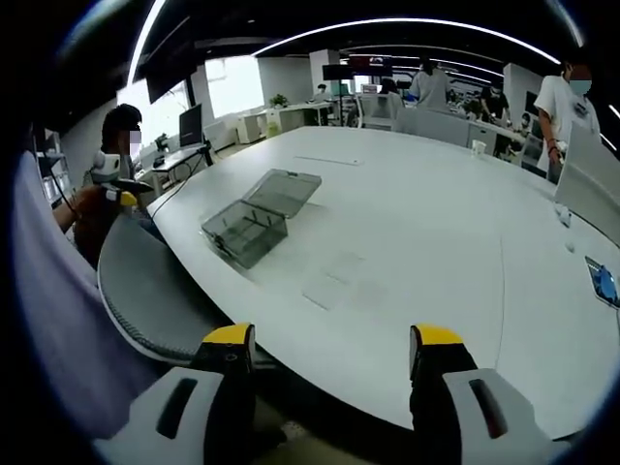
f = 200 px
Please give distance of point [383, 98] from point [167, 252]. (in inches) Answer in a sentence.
A straight line from point [383, 98] to point [167, 252] would be 92.3 inches long.

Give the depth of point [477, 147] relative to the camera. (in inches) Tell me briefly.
The picture puts point [477, 147] at a depth of 27.0 inches.

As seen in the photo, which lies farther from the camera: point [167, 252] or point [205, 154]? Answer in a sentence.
Between point [167, 252] and point [205, 154], the one lying at greater depth is point [205, 154].

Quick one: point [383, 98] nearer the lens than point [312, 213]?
Nope

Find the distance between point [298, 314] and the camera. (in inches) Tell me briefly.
The picture puts point [298, 314] at a depth of 10.5 inches.

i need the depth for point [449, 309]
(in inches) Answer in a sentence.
From the viewpoint of this photo, point [449, 309] is 9.4 inches away.

